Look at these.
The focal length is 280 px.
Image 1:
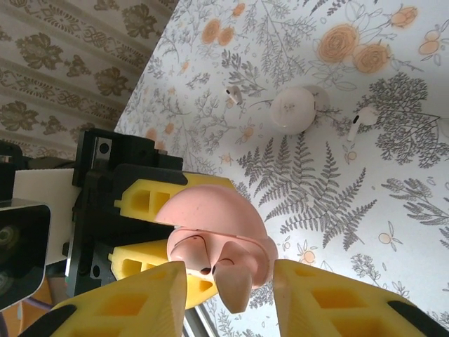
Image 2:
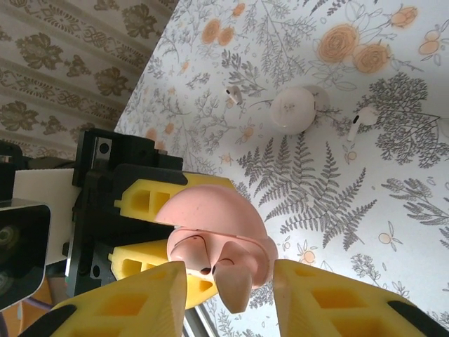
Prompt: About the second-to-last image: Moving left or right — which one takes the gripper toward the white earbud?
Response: right

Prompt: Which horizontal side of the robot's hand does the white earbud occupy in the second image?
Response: right

